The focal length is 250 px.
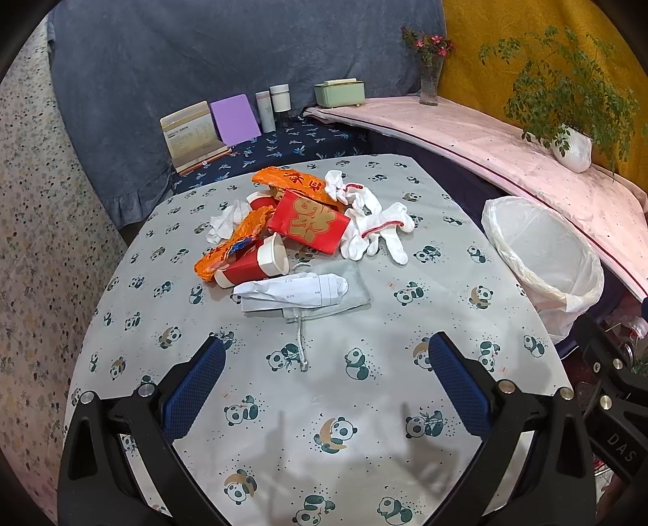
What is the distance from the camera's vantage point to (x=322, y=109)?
92.6 cm

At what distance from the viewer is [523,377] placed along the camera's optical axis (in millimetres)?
173

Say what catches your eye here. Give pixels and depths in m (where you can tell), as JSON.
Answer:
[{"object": "grey drawstring pouch", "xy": [356, 290], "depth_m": 0.274}, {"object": "white-lined bin", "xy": [543, 259]}, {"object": "crumpled receipt", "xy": [292, 289], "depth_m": 0.248}, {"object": "red paper cup", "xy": [255, 265], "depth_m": 0.266}, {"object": "red packet", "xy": [310, 221], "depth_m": 0.306}, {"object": "panda-print table", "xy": [365, 405], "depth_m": 0.192}]

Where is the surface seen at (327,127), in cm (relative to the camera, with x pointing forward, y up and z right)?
(92.2, 55.8, 1.2)

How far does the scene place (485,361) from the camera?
7.79 inches

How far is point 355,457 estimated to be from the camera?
6.23 inches

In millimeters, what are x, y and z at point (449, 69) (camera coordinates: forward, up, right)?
(861, 980, 632)

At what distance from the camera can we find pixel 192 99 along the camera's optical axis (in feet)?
2.41

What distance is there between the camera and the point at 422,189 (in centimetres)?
43.6

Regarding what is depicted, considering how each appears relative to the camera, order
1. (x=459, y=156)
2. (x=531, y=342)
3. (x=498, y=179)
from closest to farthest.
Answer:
1. (x=531, y=342)
2. (x=498, y=179)
3. (x=459, y=156)

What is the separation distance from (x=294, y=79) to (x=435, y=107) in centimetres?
67.4

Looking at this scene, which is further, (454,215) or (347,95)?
(347,95)

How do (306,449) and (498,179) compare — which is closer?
(306,449)

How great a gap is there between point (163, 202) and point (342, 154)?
0.63 m

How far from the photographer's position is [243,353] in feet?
0.79

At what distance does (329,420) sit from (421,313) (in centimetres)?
14.6

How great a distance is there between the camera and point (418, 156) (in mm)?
749

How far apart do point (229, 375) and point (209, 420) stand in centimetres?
5.4
